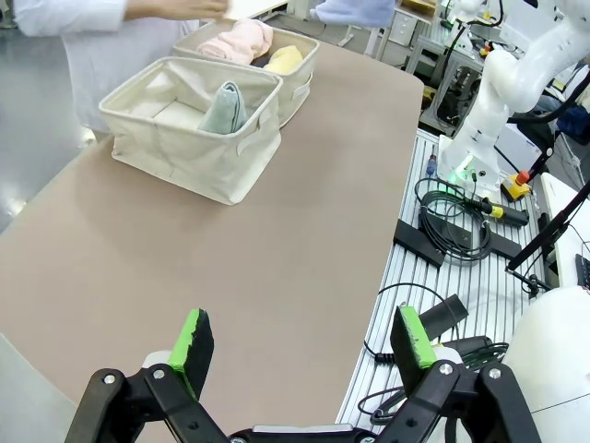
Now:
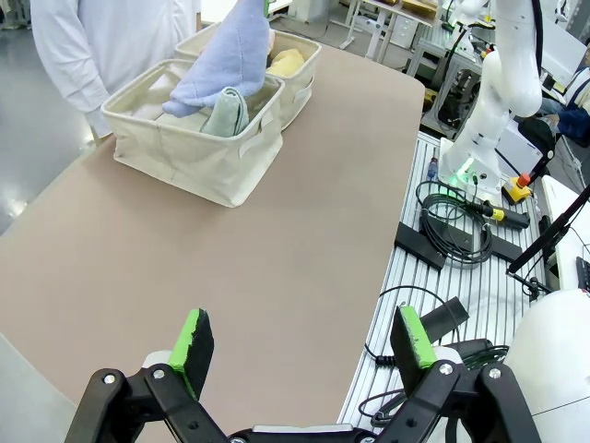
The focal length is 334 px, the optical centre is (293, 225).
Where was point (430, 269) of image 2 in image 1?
[429, 266]
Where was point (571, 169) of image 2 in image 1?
[570, 166]
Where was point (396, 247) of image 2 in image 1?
[395, 244]
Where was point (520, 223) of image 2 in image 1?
[519, 221]
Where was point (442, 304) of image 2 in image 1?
[441, 301]
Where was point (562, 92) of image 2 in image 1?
[561, 90]
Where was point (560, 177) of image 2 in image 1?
[559, 175]
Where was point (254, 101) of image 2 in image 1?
[252, 99]
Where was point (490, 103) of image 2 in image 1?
[490, 101]
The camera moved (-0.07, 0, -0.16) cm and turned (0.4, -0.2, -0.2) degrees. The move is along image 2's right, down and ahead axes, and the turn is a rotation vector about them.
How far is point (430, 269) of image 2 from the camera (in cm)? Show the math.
Same point in image 1: (429, 266)
Lens distortion: too large to triangulate
Estimated depth ~ 72.4 cm
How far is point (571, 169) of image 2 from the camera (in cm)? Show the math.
Same point in image 1: (570, 166)
Lens distortion: too large to triangulate
Estimated depth ~ 291.1 cm
